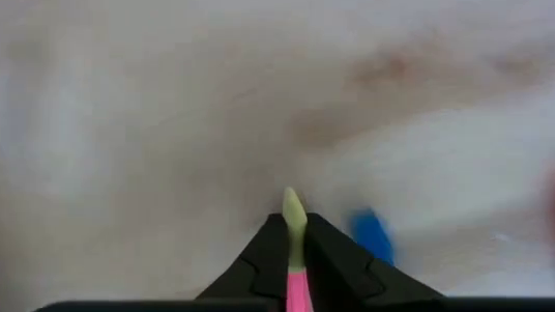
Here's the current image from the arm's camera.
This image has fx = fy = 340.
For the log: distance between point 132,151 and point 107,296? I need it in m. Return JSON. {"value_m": 0.066}
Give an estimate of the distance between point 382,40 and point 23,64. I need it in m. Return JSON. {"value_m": 0.126}
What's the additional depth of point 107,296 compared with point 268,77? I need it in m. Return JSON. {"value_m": 0.022}
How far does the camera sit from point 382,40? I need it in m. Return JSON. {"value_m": 0.110}
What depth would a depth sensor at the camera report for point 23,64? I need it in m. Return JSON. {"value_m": 0.117}
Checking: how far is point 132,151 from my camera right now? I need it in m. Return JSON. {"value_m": 0.123}
